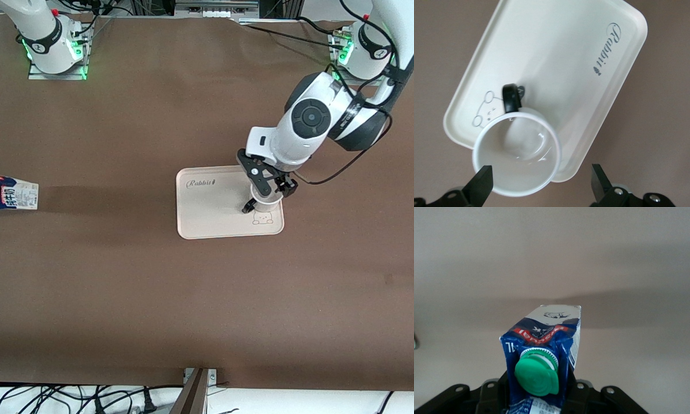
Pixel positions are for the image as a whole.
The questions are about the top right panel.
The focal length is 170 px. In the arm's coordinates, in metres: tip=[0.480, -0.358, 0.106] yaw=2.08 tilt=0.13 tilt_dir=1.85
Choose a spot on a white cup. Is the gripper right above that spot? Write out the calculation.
White cup: at (517, 151)
Going straight down, the gripper lands at: (538, 137)
Offset right in the image ≈ -0.034 m
Offset up in the image ≈ -0.020 m
Image right, in the arm's axes = (cos(yaw), sin(yaw)) = (cos(2.08), sin(2.08)) = (-0.487, 0.873)
Image up, in the arm's axes = (-sin(yaw), cos(yaw)) = (-0.873, -0.487)
Move = offset right * image right + offset up * image up = -0.034 * (-0.487, 0.873) + (-0.020) * (-0.873, -0.487) = (0.034, -0.020) m
Goal = tip + move = (0.480, -0.358) + (0.034, -0.020) = (0.514, -0.378) m
Distance to move = sqrt(0.034^2 + (-0.020)^2) = 0.039 m
Lined up (within 0.02 m)? 0.039 >= 0.02, so no
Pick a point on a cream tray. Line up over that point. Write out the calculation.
Cream tray: at (556, 56)
Going straight down, the gripper lands at: (538, 137)
Offset right in the image ≈ 0.031 m
Offset up in the image ≈ 0.126 m
Image right, in the arm's axes = (cos(yaw), sin(yaw)) = (cos(2.08), sin(2.08)) = (-0.487, 0.873)
Image up, in the arm's axes = (-sin(yaw), cos(yaw)) = (-0.873, -0.487)
Move = offset right * image right + offset up * image up = 0.031 * (-0.487, 0.873) + 0.126 * (-0.873, -0.487) = (-0.125, -0.034) m
Goal = tip + move = (0.480, -0.358) + (-0.125, -0.034) = (0.355, -0.392) m
Distance to move = sqrt((-0.125)^2 + (-0.034)^2) = 0.130 m
Already lined up (within 0.02 m)? 0.130 >= 0.02, so no
